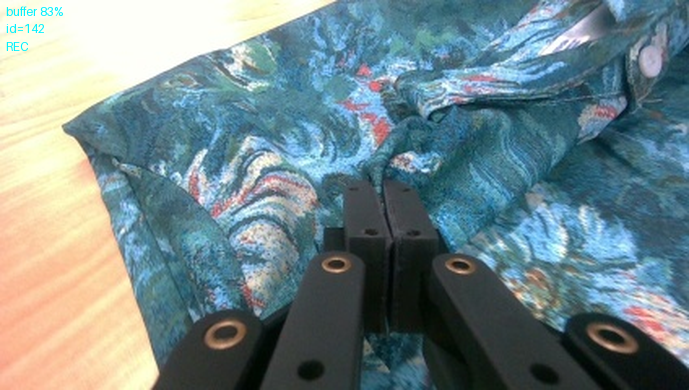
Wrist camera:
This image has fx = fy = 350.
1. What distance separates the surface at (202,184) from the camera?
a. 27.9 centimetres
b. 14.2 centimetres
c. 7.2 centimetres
b.
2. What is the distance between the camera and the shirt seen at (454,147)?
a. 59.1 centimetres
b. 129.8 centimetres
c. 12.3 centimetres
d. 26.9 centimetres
c.
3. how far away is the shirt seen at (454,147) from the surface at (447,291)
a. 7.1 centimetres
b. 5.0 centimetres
a.
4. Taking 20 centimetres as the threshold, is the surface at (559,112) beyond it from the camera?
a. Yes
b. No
b.
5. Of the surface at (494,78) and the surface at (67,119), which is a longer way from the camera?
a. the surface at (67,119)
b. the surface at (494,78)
a.
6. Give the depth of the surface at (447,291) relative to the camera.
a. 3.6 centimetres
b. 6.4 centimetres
b.
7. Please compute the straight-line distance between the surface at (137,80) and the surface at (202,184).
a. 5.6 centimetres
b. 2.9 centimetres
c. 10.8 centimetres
c.
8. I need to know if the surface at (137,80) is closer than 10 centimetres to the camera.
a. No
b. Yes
a.
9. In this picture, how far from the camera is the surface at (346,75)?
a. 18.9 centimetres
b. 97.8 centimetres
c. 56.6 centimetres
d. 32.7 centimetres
a.
